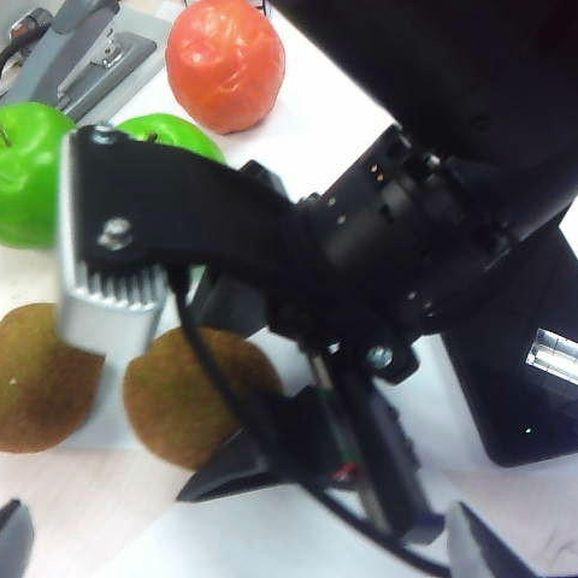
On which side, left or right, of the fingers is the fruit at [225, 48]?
left

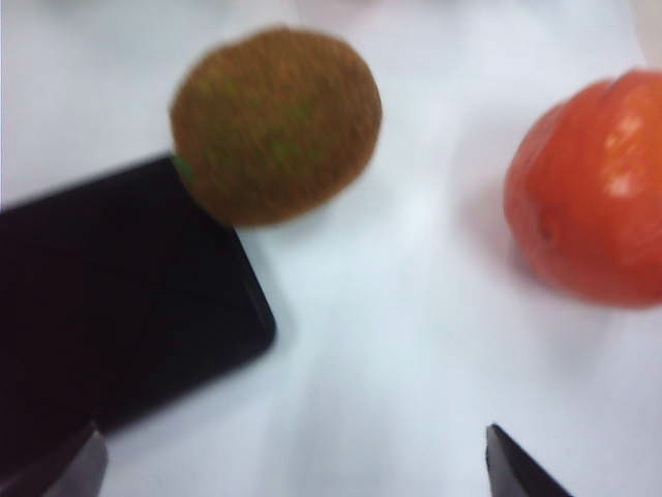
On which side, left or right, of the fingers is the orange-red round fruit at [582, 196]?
right

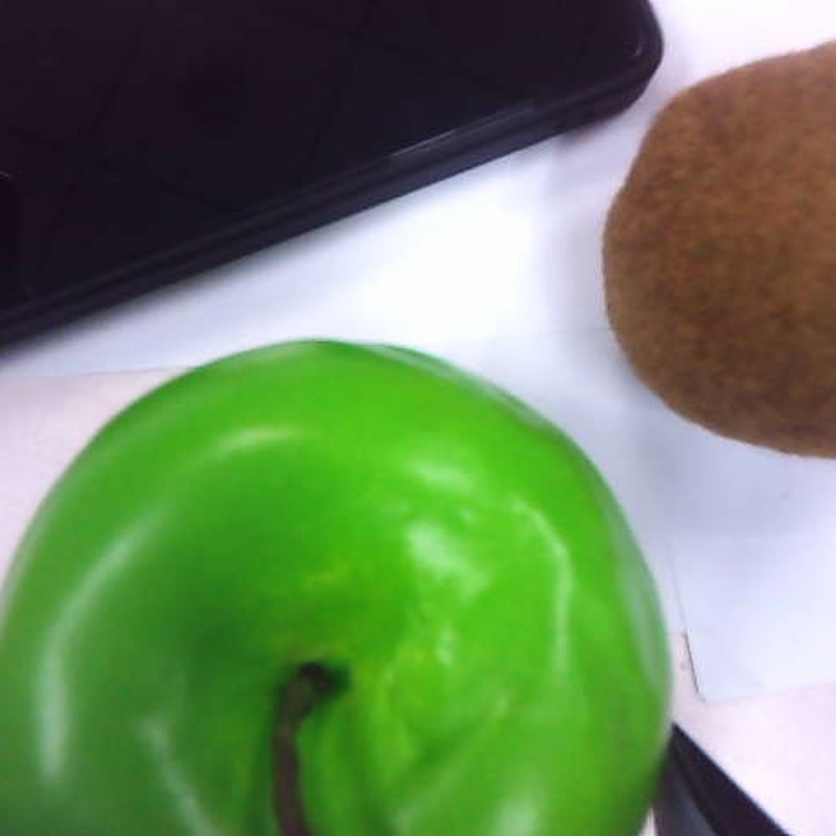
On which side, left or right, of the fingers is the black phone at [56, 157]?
left

